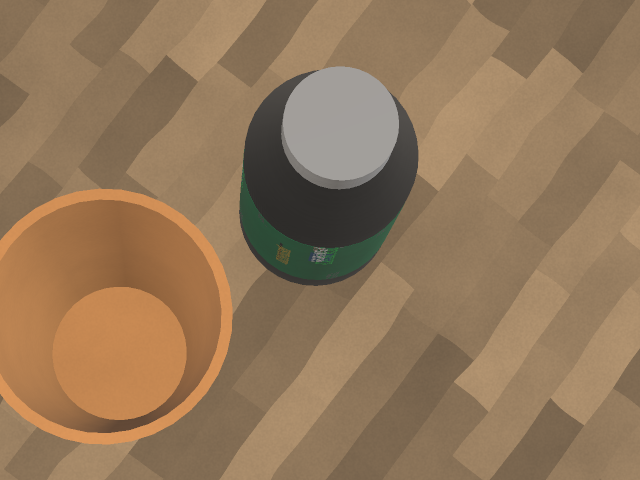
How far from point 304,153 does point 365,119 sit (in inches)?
0.72

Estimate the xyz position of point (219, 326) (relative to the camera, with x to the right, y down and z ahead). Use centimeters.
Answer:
(-2.7, 2.3, 56.8)

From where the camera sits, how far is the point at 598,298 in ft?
2.227

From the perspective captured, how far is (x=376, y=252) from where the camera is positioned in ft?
2.187

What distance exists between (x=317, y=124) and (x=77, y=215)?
0.259 ft

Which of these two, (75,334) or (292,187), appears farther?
(75,334)

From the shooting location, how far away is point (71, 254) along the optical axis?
2.014 feet

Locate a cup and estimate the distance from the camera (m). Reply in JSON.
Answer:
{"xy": [109, 316], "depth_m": 0.666}

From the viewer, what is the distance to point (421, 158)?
26.88 inches

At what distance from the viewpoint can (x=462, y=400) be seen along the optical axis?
67.2 cm

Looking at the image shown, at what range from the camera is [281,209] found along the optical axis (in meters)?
0.575

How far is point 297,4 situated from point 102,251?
0.390 feet

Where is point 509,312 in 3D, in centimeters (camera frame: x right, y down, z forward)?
(6.1, 2.3, 67.7)

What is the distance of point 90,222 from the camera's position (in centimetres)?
58.9

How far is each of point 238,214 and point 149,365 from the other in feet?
0.186

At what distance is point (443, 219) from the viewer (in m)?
0.680

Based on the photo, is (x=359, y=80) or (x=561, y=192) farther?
(x=561, y=192)
